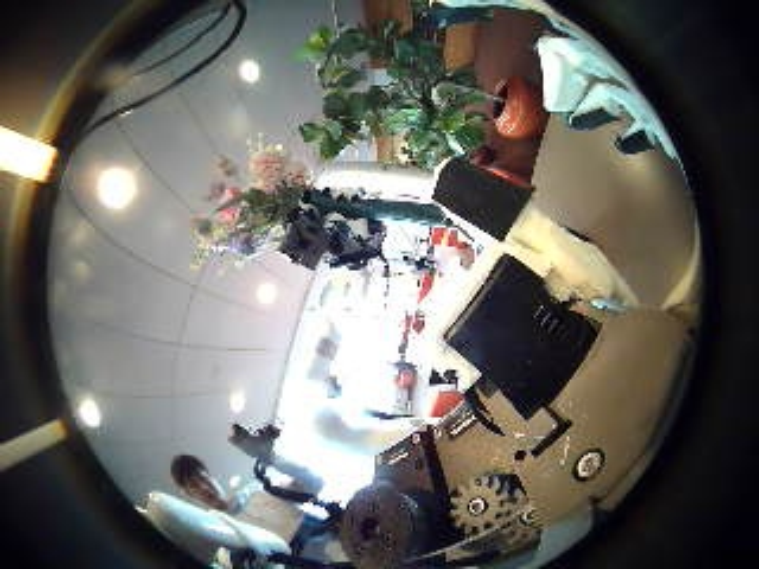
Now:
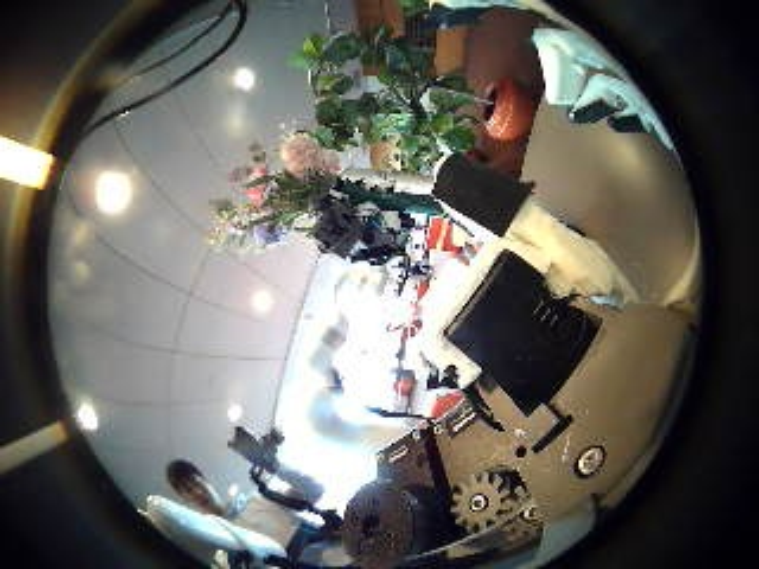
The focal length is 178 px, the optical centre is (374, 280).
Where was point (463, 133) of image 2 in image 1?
[472, 131]
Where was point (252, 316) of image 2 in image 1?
[257, 309]
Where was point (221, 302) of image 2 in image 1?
[226, 295]
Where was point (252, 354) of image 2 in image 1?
[256, 347]
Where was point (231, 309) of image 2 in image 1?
[235, 302]
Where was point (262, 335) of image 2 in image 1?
[266, 328]
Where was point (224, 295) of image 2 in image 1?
[228, 288]
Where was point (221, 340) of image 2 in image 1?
[226, 333]
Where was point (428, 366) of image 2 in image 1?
[430, 363]
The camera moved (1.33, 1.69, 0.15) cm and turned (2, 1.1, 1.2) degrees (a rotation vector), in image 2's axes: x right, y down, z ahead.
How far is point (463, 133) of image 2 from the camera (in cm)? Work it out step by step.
In image 1: (472, 131)
Lens distortion: too large to triangulate
Depth ≈ 83.3 cm
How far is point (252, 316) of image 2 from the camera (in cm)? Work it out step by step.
In image 1: (257, 309)
Lens distortion: too large to triangulate
Depth ≈ 184.1 cm
